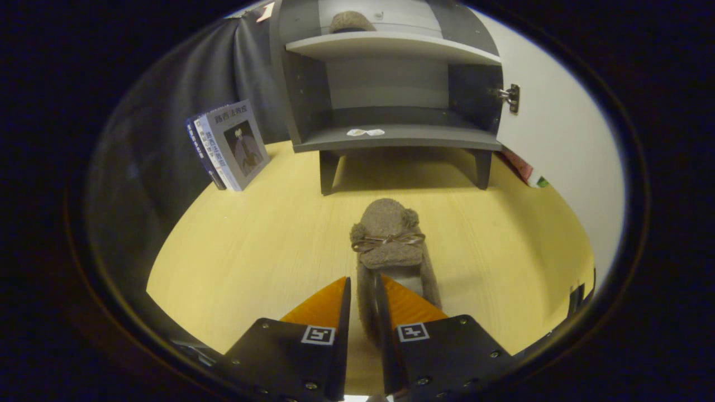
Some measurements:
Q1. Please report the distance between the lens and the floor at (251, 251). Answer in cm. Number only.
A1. 25.3

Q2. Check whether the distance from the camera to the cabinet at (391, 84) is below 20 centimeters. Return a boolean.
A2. False

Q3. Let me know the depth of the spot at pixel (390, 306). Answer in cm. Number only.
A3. 9.6

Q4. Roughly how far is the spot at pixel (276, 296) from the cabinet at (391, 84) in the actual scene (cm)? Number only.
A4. 59.3

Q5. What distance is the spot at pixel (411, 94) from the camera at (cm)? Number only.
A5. 40.7

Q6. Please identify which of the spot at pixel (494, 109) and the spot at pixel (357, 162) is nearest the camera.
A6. spot at pixel (494, 109)

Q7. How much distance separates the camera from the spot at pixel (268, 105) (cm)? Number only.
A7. 53.5

